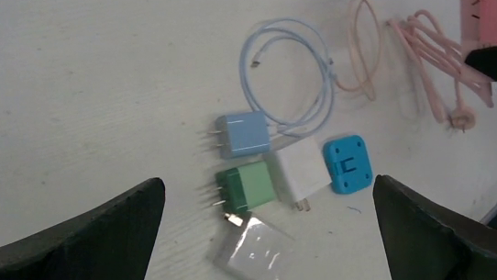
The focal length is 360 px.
- Project the fingertip-to-blue square adapter near (345,154) vector onto the approach axis: how long is it, in m?
- 0.168 m.
- How far laterally do the gripper fingers have to travel to be aligned with the blue square adapter near (345,154), in m?
- 0.075 m to the right.
